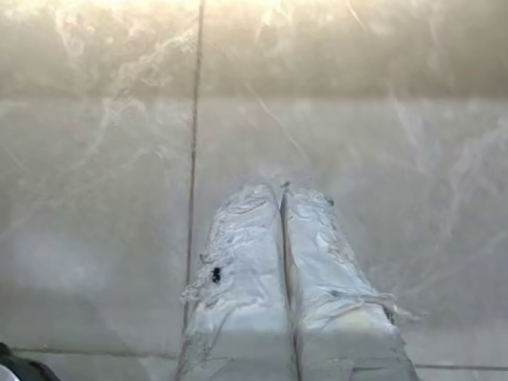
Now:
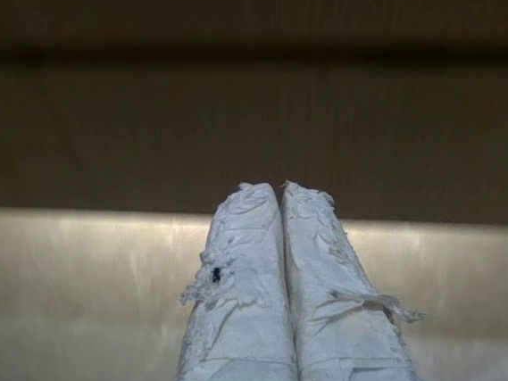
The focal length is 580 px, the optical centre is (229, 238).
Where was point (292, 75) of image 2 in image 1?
out of view
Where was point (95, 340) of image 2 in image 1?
[24, 122]
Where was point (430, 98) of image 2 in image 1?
out of view
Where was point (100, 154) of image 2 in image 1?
out of view
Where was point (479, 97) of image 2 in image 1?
out of view
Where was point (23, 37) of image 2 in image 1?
out of view
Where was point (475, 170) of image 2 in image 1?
out of view
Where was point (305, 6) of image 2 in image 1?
out of view
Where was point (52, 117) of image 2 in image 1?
out of view
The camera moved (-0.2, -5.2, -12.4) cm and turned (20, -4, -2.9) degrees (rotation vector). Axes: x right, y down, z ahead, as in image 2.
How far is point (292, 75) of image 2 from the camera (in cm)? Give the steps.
Match in image 1: out of view, so can't triangulate
Estimated depth ~ 50.9 cm
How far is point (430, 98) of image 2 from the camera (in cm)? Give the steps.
Match in image 1: out of view, so can't triangulate
Estimated depth ~ 51.7 cm
